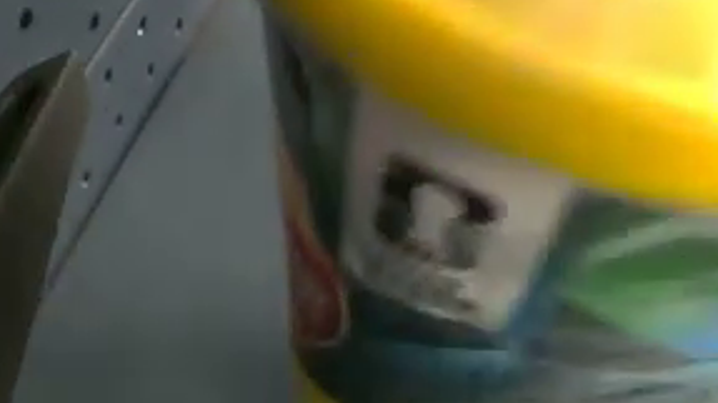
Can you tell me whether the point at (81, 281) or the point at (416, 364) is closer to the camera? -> the point at (416, 364)
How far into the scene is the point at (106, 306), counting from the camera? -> 10.3 inches
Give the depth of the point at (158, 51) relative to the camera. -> 11.8 inches
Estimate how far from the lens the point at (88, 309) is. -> 10.3 inches
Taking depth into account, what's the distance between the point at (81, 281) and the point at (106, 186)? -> 1.5 inches
